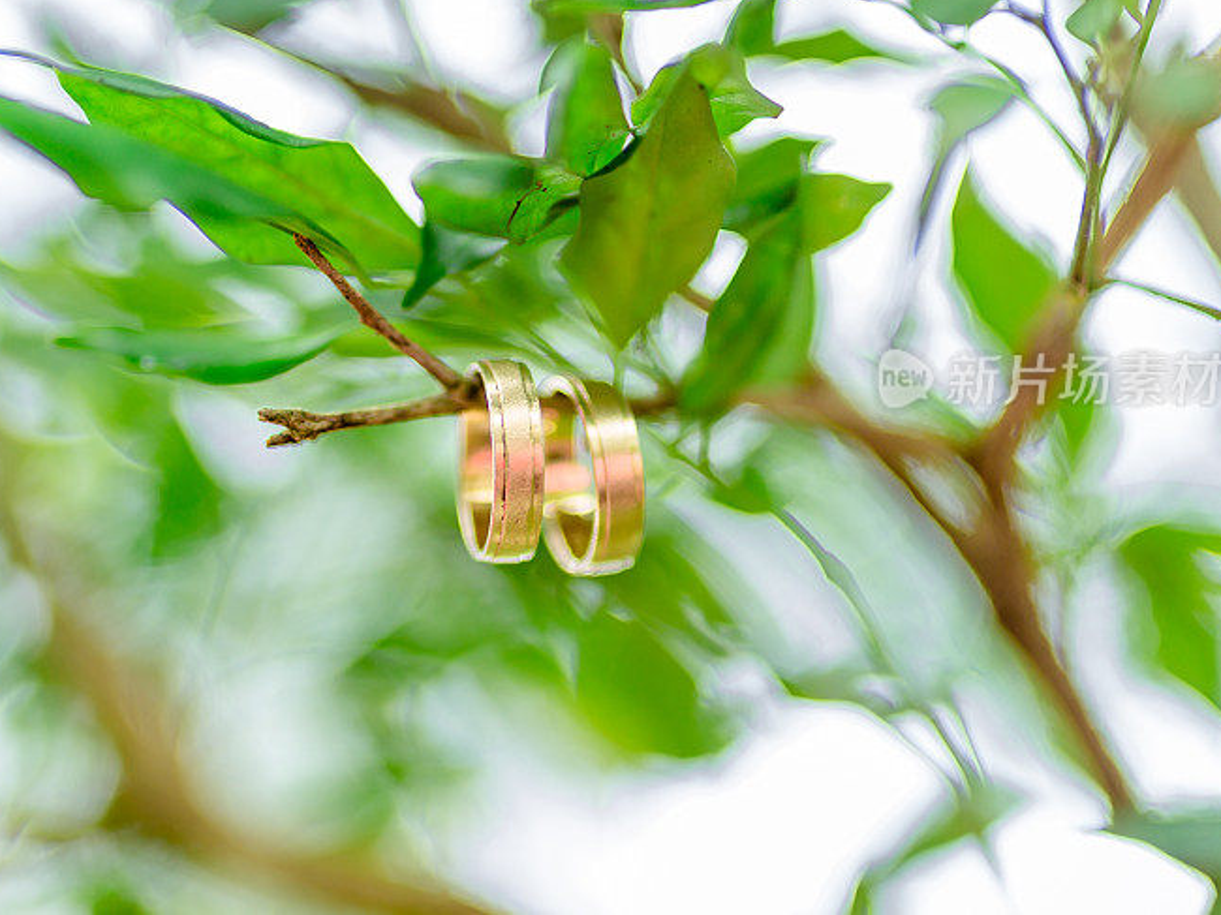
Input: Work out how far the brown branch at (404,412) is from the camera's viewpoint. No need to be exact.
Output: Estimated at 22 centimeters.
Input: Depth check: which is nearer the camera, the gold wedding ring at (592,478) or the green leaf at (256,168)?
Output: The green leaf sits closer.
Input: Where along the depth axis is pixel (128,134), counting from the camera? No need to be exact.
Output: 20 centimeters.
